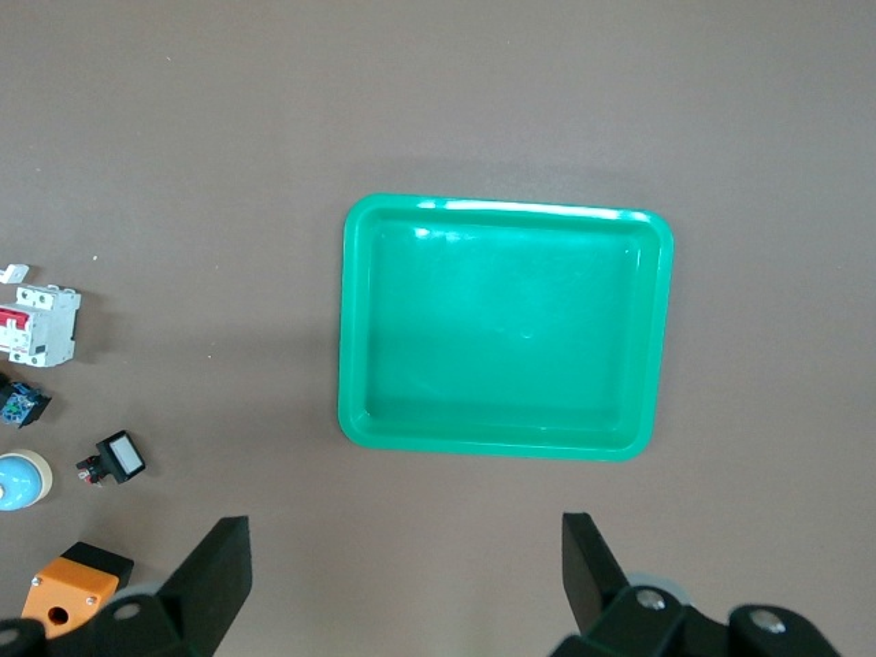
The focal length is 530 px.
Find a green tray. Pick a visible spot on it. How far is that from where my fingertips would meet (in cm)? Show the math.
Where the fingertips would meet: at (406, 523), depth ≈ 16.4 cm
Green tray: at (503, 322), depth ≈ 57.0 cm
Ahead = object depth - fingertip depth = 57.0 - 16.4 = 40.6 cm
Right of the fingertips ≈ 7.7 cm
Down from the fingertips ≈ -6.9 cm
Straight-line distance = √(ahead² + right² + down²) = √(40.6² + 7.7² + (-6.9)²) = 41.9 cm
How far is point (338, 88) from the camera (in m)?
0.539
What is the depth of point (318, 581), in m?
0.611
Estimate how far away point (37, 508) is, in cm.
60.1
